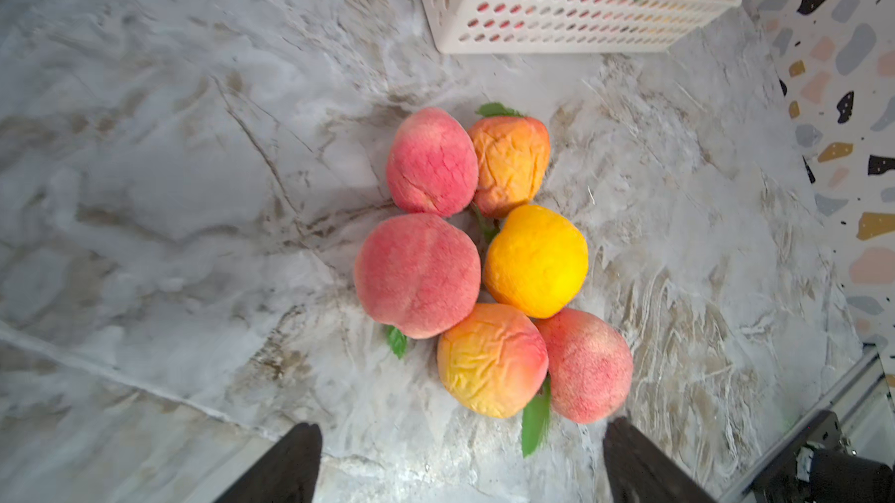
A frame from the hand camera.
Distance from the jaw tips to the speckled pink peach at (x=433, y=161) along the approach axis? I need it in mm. approximately 131 mm
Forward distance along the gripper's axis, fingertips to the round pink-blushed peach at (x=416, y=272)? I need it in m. approximately 0.088 m
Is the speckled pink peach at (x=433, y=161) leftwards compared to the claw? yes
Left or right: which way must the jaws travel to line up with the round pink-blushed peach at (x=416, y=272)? left
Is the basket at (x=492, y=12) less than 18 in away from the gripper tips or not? yes
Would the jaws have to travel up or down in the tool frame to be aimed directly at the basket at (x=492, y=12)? up
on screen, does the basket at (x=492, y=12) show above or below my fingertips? above
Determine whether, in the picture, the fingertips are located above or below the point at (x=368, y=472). above
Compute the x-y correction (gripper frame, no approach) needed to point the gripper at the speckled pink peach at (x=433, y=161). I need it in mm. left by 17 mm, up by 43 mm
